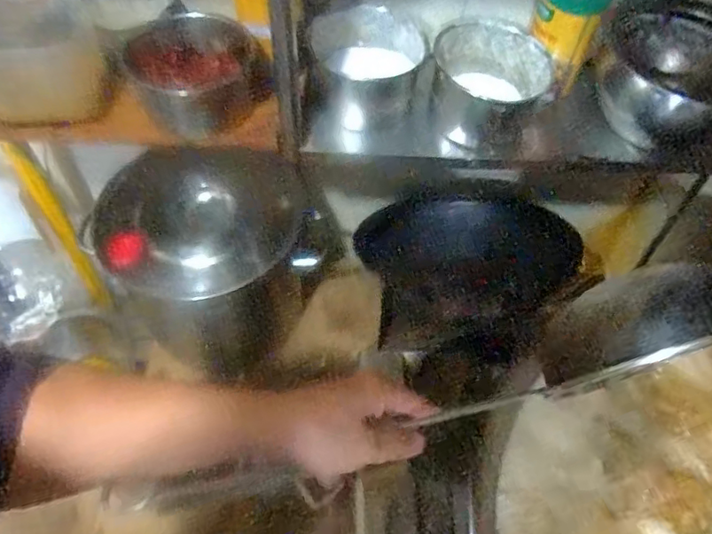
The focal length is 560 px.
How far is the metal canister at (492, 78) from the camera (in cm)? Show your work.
Edges: (490, 19), (490, 155)
Physical size ≈ 21.6 cm
Size in pixels = 155 - 19 = 136 px
Distance = focal length · physical size / size in pixels = 560 · 21.6 / 136 = 88.9 cm
